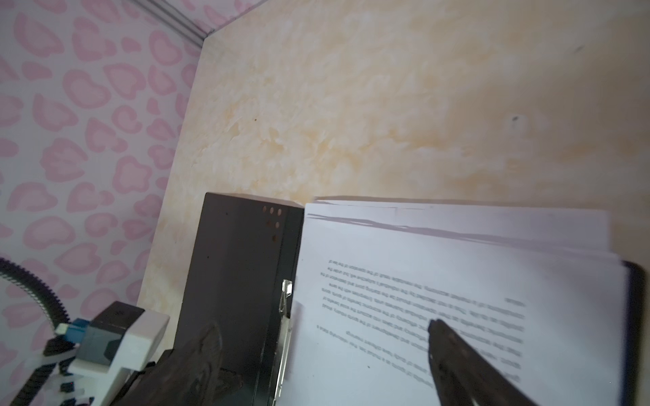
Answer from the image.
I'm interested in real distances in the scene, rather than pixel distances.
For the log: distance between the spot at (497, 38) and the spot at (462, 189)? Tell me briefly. Just about 0.107 metres.
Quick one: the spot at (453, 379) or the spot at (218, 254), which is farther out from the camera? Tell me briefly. the spot at (218, 254)
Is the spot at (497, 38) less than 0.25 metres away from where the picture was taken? Yes
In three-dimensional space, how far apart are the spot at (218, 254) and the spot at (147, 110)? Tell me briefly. 0.460 metres
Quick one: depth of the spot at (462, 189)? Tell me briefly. 0.165 metres or so.
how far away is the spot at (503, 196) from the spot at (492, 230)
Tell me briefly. Roughly 0.022 metres.
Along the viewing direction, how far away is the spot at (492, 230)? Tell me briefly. 0.149 metres, roughly.
